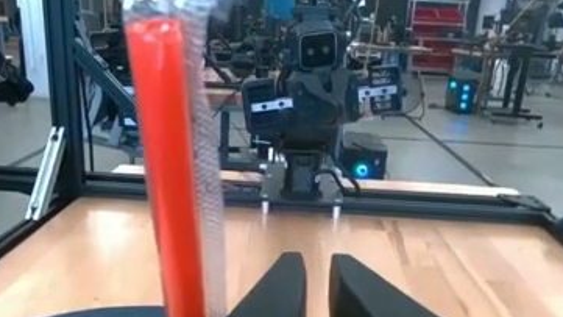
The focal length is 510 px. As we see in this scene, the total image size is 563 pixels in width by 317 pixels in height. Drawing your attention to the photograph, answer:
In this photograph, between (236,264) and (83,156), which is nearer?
(236,264)

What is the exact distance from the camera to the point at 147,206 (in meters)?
0.753

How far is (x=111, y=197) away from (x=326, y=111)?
0.377 m

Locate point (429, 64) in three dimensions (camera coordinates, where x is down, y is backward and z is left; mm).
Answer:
(-845, -4715, -1349)

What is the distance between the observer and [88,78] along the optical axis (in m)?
0.764

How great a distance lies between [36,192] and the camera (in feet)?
2.227

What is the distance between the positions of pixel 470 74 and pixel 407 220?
423.5 centimetres

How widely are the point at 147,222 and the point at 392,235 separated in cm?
34.4

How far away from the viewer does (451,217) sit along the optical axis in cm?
77.9

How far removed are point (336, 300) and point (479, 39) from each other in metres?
4.963

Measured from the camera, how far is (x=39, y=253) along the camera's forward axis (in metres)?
0.577

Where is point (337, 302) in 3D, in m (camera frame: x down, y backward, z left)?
(0.027, -0.092, -0.010)

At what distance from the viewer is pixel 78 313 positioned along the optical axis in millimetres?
449

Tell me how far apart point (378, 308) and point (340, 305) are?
1.5cm

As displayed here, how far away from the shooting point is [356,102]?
2.065ft

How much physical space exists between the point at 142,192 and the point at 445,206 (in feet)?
1.544

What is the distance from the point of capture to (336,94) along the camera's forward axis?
61.3cm

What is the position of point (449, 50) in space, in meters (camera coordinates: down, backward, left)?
(-0.961, -4.668, -1.516)

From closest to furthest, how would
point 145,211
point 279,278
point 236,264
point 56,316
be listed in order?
point 279,278 → point 56,316 → point 236,264 → point 145,211

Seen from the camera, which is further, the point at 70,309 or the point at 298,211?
the point at 298,211

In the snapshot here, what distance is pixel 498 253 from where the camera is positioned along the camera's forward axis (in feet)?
2.169

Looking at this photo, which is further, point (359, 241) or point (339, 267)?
point (359, 241)

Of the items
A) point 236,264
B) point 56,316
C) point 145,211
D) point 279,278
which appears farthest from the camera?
point 145,211
